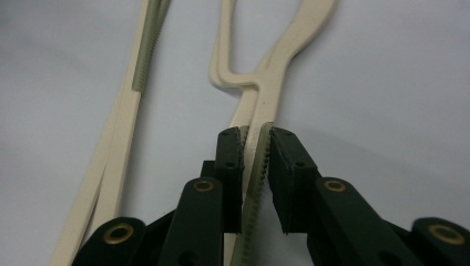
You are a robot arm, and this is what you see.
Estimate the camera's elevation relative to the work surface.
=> 11.5 cm
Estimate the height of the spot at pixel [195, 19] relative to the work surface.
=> 0.0 cm
